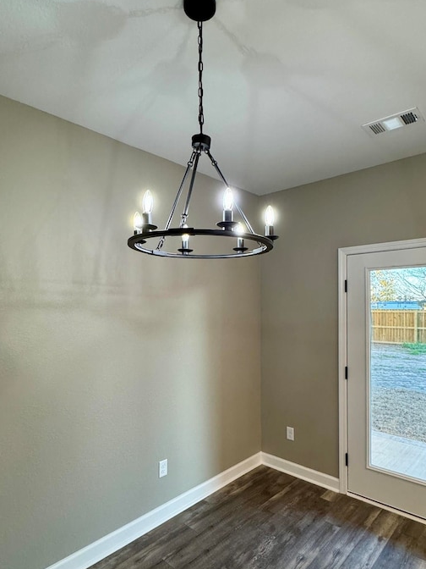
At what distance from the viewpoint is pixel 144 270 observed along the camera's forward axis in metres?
2.58

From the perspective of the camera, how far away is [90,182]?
2.33m

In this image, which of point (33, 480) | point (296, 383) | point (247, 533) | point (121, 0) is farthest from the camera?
point (296, 383)

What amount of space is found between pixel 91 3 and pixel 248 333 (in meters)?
2.65

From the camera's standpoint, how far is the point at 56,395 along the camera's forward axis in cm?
205

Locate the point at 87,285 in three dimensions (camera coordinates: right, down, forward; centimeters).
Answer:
(-81, 2, 226)

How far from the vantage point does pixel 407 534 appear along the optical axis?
2.28 m

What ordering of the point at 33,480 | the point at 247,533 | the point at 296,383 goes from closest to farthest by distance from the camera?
the point at 33,480 → the point at 247,533 → the point at 296,383

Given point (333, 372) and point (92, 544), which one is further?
point (333, 372)

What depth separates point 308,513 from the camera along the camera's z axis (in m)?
2.56

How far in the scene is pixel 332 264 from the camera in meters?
3.06

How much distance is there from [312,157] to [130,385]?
220 cm

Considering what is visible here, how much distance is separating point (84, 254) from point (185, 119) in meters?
1.06

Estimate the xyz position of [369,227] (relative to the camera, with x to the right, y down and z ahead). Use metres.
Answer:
(1.31, -0.47, 2.86)

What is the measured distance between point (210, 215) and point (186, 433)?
1.88m

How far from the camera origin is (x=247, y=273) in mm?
3451

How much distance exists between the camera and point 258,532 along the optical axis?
235 centimetres

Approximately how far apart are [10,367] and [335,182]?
285 cm

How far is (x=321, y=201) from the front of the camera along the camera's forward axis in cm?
317

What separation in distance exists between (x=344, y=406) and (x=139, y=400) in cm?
175

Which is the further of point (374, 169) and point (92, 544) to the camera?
point (374, 169)

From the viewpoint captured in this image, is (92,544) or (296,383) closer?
(92,544)

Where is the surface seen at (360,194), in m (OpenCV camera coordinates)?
(1.25, -0.75, 2.93)
